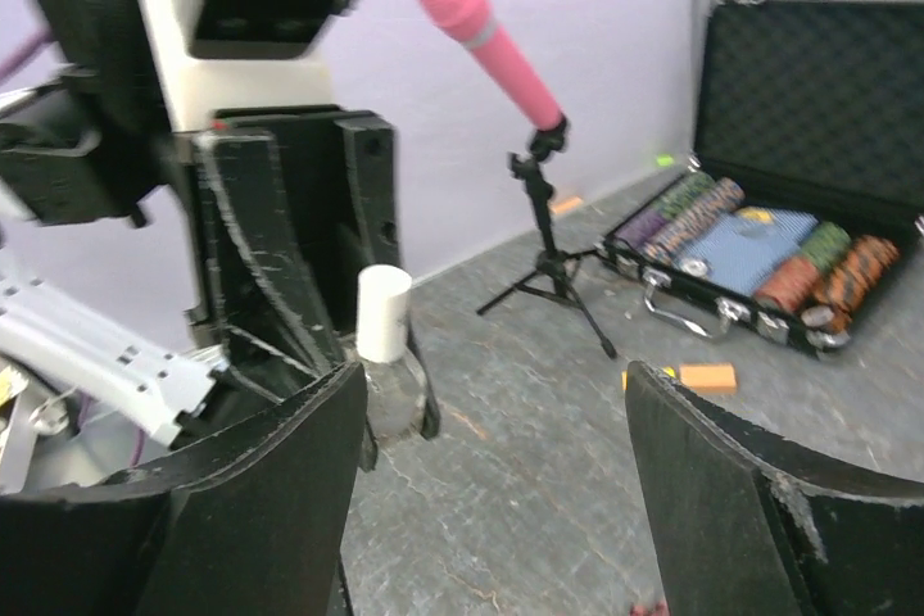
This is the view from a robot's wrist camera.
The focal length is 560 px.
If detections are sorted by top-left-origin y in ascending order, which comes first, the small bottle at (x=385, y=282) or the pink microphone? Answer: the pink microphone
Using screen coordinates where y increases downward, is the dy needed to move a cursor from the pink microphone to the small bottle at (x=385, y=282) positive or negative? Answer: positive
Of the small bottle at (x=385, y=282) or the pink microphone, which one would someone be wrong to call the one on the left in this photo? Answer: the pink microphone
